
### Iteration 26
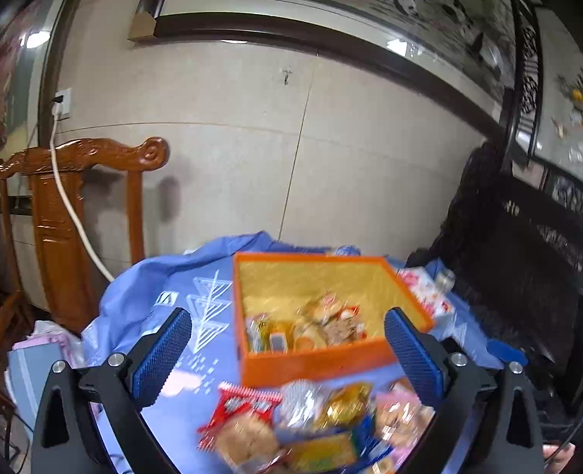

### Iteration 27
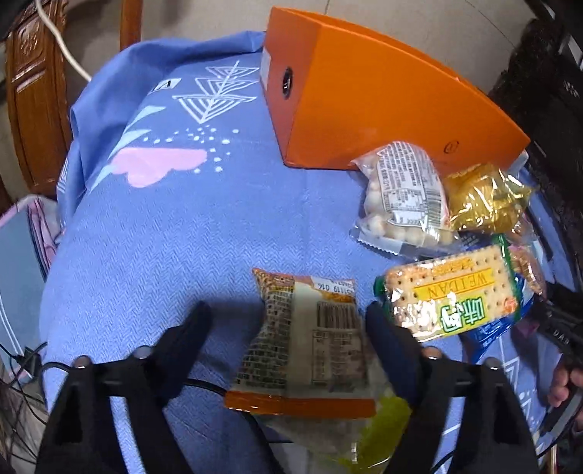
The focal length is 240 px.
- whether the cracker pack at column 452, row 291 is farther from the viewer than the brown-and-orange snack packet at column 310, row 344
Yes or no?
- yes
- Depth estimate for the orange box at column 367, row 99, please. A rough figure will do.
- The depth is 0.13m.
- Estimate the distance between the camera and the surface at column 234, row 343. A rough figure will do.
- The surface at column 234, row 343 sits about 0.11m away.
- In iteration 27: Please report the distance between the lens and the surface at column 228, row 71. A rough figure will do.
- It's roughly 0.29m from the lens.
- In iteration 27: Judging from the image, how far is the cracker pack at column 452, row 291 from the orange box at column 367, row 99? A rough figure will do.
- It comes to 0.13m.
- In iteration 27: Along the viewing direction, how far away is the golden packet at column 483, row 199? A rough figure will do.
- The camera is 0.12m from the golden packet at column 483, row 199.
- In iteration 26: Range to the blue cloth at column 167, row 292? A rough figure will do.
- That's 0.45m.
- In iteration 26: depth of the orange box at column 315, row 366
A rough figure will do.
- Its depth is about 0.29m.
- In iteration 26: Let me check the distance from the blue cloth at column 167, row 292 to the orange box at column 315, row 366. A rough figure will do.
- Approximately 0.34m.
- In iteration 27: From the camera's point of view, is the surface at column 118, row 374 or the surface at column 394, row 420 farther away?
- The surface at column 394, row 420 sits farther back.
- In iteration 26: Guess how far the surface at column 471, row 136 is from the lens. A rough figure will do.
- Its depth is about 0.52m.
